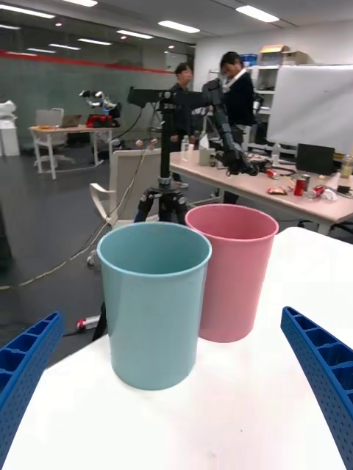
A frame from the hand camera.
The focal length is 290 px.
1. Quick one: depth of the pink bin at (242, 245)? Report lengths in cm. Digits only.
44.7
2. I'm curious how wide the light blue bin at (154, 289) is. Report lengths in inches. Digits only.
5.5
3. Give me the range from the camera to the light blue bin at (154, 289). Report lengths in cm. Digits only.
35.7
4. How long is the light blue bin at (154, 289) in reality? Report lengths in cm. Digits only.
26.7
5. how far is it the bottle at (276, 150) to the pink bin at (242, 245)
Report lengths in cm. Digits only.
232.8
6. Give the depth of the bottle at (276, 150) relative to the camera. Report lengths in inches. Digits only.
98.7
